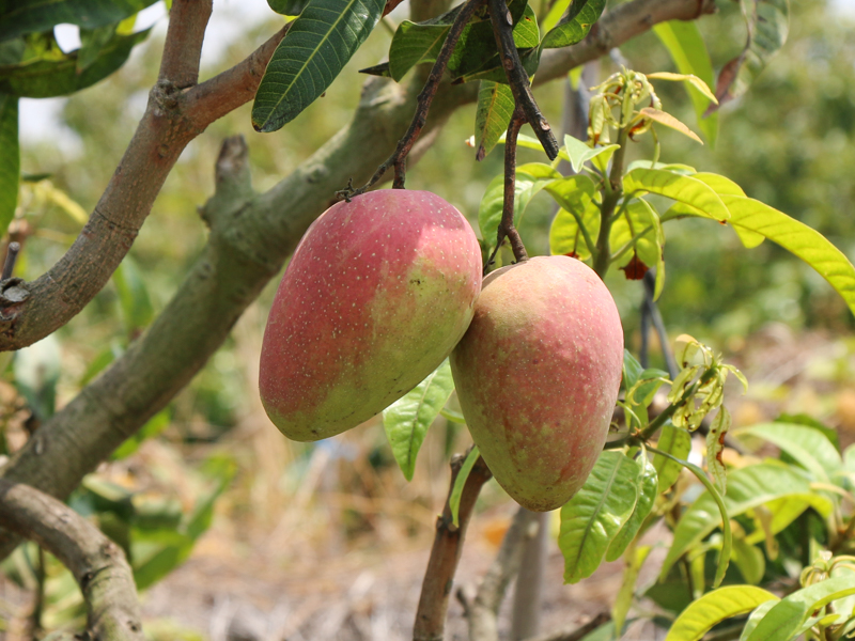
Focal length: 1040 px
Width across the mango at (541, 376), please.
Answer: 7.1cm
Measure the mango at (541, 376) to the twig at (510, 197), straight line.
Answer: 7.8cm
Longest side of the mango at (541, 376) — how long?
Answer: 10.6cm
